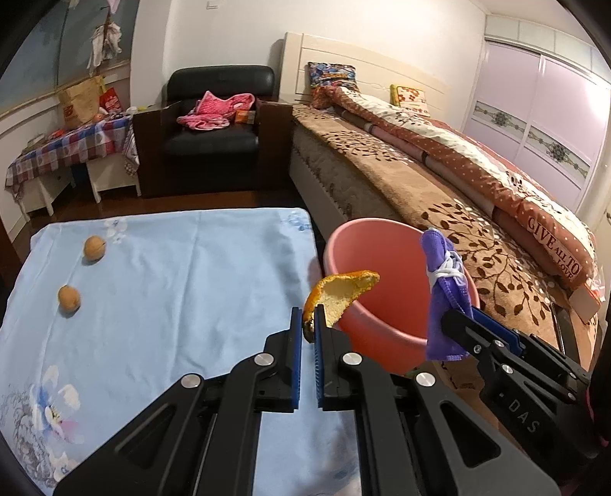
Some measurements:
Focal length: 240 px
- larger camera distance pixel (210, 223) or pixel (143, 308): Pixel (210, 223)
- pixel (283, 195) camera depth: 1.39 m
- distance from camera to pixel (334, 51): 1.37 m
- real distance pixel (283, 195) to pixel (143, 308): 1.24 m
